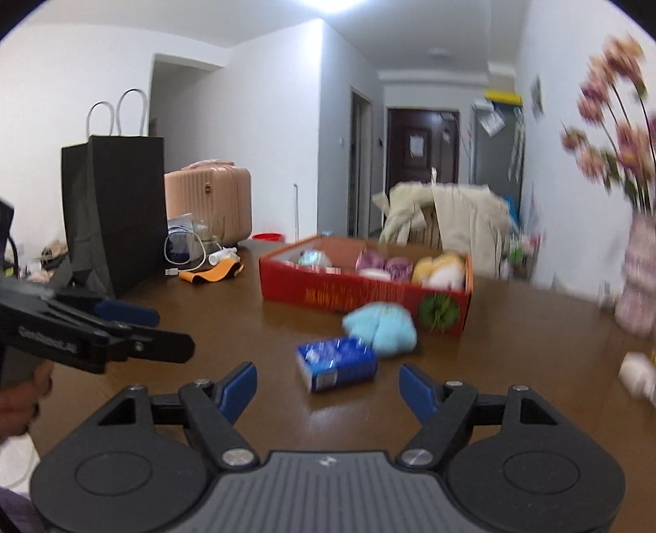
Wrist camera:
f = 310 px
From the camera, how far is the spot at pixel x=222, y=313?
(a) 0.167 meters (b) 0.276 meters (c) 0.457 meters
(c)
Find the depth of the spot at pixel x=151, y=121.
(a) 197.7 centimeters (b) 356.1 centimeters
(b)
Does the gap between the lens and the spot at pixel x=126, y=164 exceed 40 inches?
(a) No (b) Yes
(a)
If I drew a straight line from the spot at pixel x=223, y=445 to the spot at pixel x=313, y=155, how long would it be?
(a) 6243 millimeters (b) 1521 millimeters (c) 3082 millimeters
(c)
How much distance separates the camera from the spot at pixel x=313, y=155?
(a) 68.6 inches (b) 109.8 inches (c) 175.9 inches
(b)
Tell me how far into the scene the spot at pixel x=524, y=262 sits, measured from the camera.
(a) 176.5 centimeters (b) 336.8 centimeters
(a)
